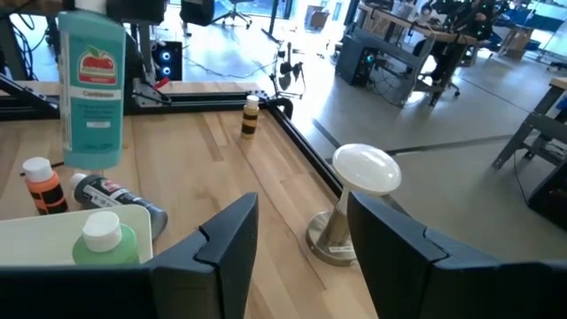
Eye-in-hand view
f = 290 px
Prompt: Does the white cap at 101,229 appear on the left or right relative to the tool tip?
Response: Left

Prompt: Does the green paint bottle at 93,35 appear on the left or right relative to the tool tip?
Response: Left

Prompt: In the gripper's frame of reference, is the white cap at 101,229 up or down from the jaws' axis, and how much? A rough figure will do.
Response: 8 cm down

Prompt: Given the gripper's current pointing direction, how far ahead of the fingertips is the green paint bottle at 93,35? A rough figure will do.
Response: 16 cm

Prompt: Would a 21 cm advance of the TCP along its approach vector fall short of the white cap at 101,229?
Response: No

